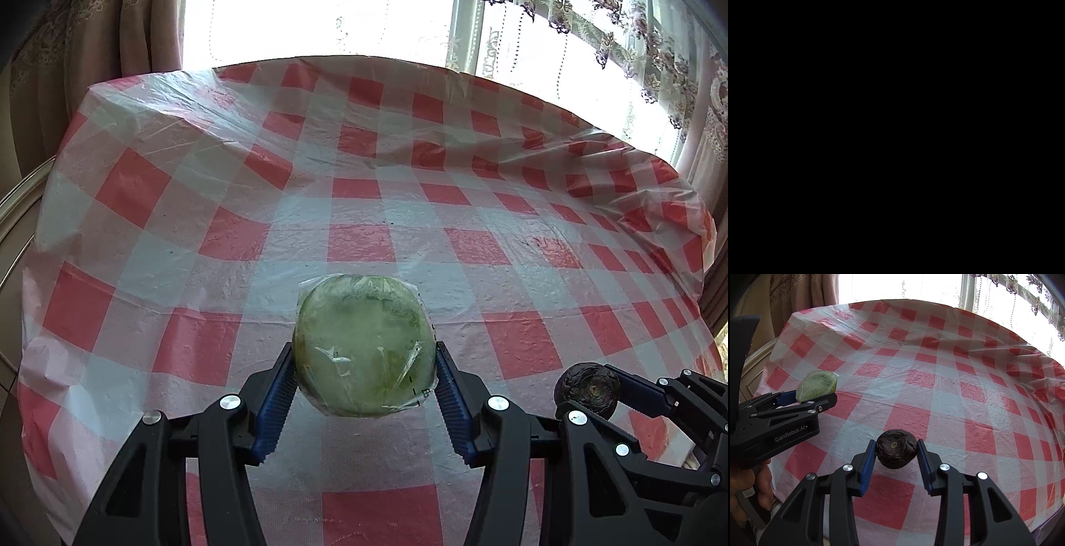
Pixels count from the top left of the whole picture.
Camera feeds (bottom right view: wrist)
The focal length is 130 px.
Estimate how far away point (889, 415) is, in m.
0.18
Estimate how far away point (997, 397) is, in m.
0.23
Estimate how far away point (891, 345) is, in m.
0.37
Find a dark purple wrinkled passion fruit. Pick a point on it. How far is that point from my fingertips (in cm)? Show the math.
Where the fingertips would meet: at (897, 447), depth ≈ 12.9 cm
Dark purple wrinkled passion fruit: at (896, 451), depth ≈ 10.3 cm
Forward = object depth - fingertip depth = 10.3 - 12.9 = -2.6 cm
Right of the fingertips ≈ -0.2 cm
Down from the fingertips ≈ -0.4 cm
Distance = sqrt(forward^2 + right^2 + down^2) = sqrt((-2.6)^2 + (-0.2)^2 + (-0.4)^2) = 2.6 cm
